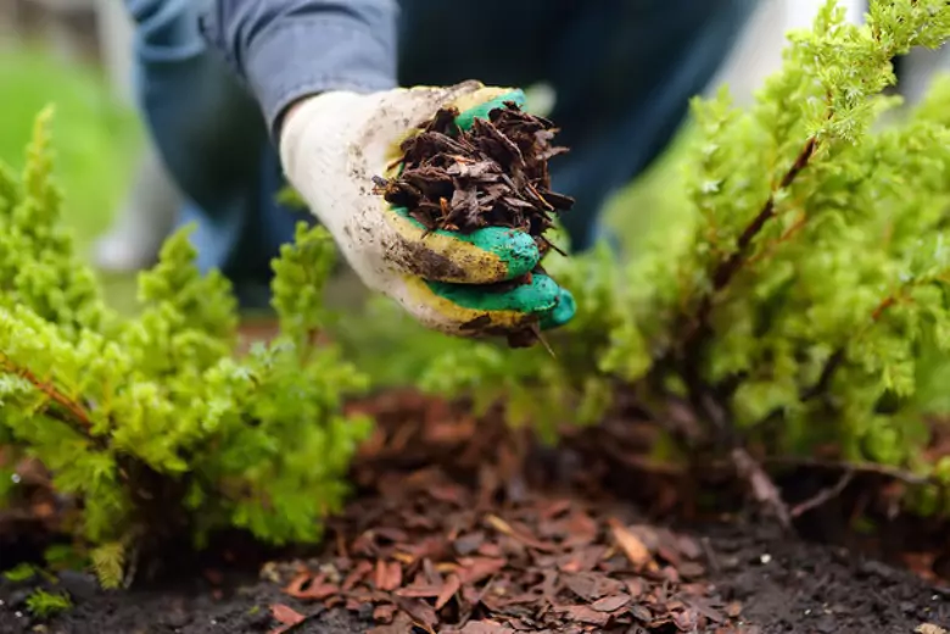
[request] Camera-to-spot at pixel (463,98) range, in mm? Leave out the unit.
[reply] 620
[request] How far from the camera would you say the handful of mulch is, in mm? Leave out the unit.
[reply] 595
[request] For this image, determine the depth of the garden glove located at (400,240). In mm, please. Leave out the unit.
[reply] 615
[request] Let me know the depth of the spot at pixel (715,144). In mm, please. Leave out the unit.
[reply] 688
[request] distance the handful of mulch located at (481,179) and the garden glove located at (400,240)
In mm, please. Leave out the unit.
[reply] 51
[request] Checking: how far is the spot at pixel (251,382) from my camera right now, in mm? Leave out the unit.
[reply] 678
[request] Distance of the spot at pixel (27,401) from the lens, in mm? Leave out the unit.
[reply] 649
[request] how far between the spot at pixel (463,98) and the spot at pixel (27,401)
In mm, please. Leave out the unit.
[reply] 264
